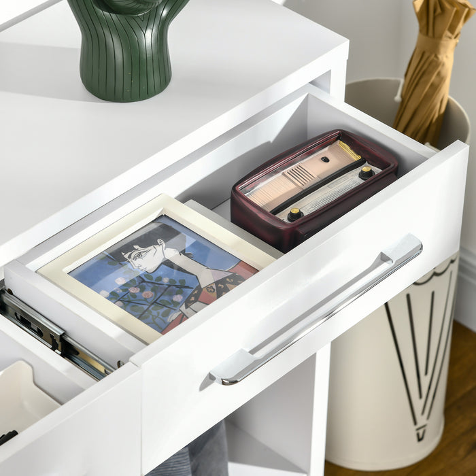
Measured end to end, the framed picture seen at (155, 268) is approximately 19.1 cm.
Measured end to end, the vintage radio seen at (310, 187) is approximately 15.3 cm.
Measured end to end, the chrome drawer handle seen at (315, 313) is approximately 20.8 cm.
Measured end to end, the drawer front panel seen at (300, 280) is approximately 35.4 cm.
